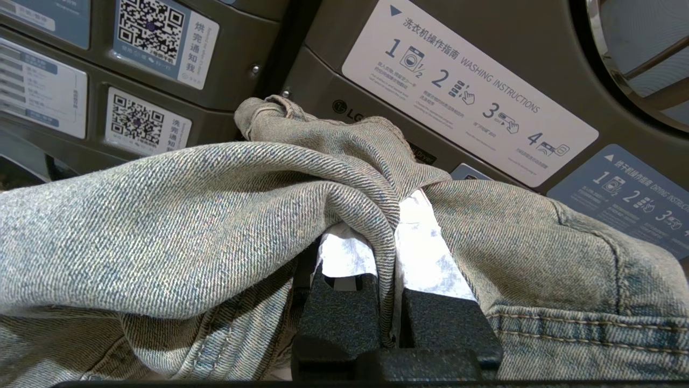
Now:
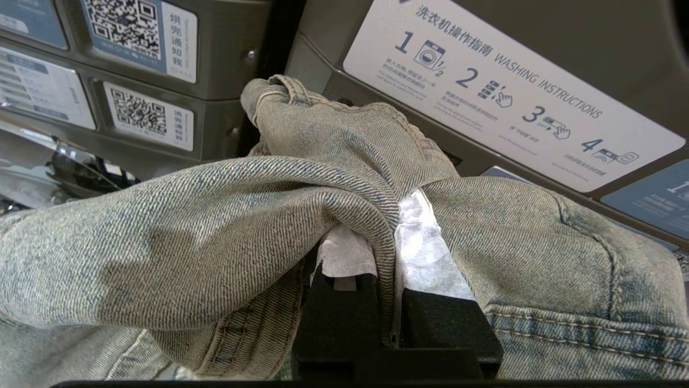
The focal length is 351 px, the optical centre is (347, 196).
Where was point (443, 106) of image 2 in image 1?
[421, 105]
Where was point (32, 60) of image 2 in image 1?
[45, 59]
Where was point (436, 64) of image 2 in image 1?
[417, 67]
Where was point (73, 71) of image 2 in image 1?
[84, 73]
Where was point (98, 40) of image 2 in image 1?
[119, 44]
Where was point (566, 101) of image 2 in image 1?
[514, 97]
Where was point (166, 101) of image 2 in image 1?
[167, 109]
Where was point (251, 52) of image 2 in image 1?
[255, 66]
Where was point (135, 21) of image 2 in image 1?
[162, 27]
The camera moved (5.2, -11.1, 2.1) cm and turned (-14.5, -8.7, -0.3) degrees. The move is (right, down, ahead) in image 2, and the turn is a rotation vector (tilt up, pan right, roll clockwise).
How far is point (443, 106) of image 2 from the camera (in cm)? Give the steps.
Same point in image 1: (421, 105)
Lens distortion: small
Corrected for the turn = (421, 105) rotated by (14.5, 8.7, 0.3) degrees = (492, -6)
Disparity in y = -6 − 106 = -112 px
Pixels from centre = -6 − 196 = -202 px
Depth = (focal length × move down − pixels from centre × move ahead) ÷ disparity = (351 × (-11.1) − (-202) × 2.1) ÷ (-112) = (-3896.1 − (-424.2)) ÷ (-112) = -3471.9 ÷ (-112) = 31.0 cm
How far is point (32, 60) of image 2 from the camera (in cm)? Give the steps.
Same point in image 1: (45, 59)
Lens distortion: small
Corrected for the turn = (45, 59) rotated by (14.5, 8.7, 0.3) degrees = (96, -34)
Disparity in y = -34 − 60 = -94 px
Pixels from centre = -34 − 196 = -230 px
Depth = (focal length × move down − pixels from centre × move ahead) ÷ disparity = (351 × (-11.1) − (-230) × 2.1) ÷ (-94) = (-3896.1 − (-483)) ÷ (-94) = -3413.1 ÷ (-94) = 36.3 cm
